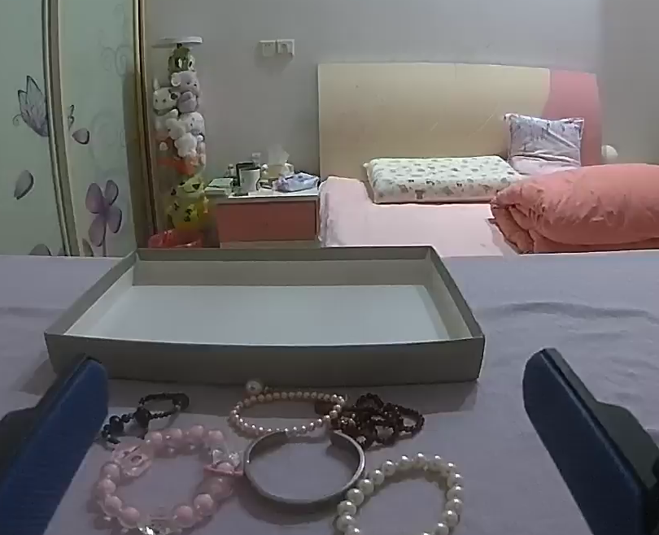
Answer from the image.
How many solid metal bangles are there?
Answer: One
How much distance lies between the empty grey box located at (263, 352) and the bed located at (416, 228), point to point?
Answer: 1.39 metres.
How far into the scene is pixel (42, 142), counting from the camera?
Answer: 1.43 metres.
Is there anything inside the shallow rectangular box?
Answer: No, it's empty
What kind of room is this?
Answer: It is a bedroom with a pink-covered bed against the far wall.
